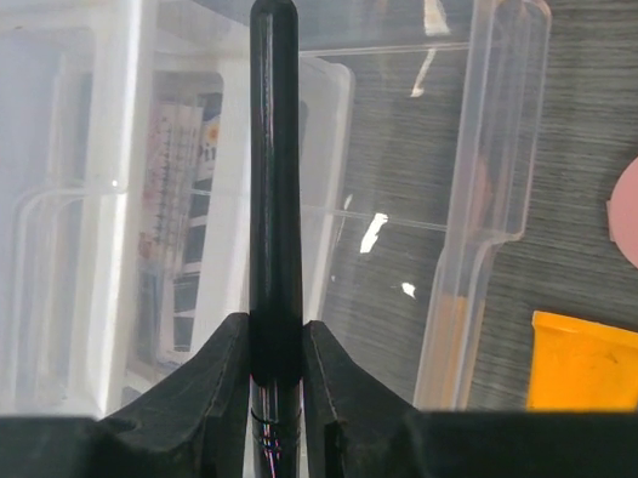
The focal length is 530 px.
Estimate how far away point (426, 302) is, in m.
0.258
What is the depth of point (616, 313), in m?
0.209
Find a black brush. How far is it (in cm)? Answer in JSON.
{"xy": [273, 153], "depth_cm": 12.2}
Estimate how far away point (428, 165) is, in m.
0.254
